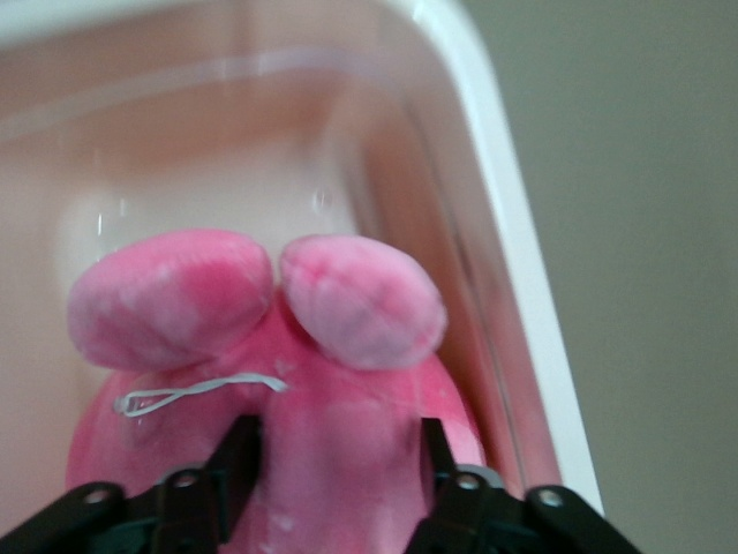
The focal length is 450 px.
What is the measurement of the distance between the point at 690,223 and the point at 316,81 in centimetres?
25.2

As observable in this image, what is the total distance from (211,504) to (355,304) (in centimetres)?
7.2

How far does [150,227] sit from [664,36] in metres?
0.337

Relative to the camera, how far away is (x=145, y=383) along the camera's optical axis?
0.535 feet

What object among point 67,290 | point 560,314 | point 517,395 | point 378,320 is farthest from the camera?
point 560,314

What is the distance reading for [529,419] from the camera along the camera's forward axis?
0.182 m

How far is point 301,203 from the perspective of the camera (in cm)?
26.4

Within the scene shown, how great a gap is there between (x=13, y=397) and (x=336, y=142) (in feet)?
0.675

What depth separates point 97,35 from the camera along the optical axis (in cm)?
16.2

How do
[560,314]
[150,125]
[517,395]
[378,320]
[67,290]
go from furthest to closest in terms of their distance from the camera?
[560,314], [67,290], [150,125], [517,395], [378,320]

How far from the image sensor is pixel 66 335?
238 millimetres

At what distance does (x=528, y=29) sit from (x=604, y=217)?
0.414 ft

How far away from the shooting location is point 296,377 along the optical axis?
163mm

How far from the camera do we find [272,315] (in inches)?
6.75

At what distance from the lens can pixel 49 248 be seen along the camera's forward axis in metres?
0.237

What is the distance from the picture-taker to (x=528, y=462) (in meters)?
0.192

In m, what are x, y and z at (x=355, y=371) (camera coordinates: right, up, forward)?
(-0.006, -0.034, 0.163)

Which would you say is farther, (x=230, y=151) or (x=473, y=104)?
(x=230, y=151)

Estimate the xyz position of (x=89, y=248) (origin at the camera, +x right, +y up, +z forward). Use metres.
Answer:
(-0.161, 0.017, 0.252)

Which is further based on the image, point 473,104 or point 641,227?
point 641,227

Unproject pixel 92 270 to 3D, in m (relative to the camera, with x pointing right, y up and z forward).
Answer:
(-0.093, 0.003, 0.147)

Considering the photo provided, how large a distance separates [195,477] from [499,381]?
0.443ft

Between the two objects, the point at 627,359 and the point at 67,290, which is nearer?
the point at 67,290
